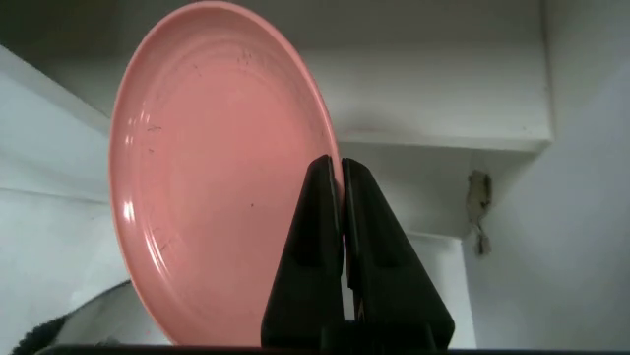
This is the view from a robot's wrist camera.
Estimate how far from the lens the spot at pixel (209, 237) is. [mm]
198

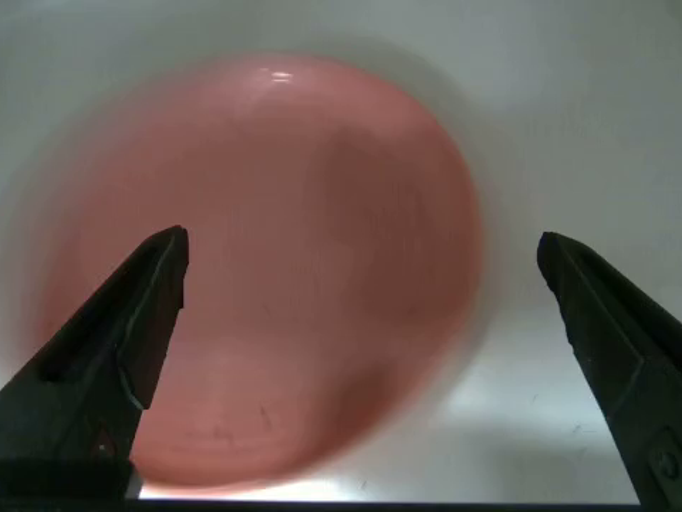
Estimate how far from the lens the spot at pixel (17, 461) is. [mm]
62

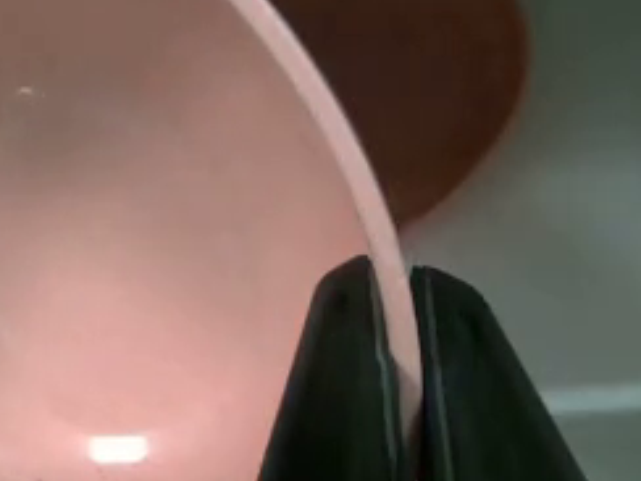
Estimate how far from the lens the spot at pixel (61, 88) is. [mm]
163

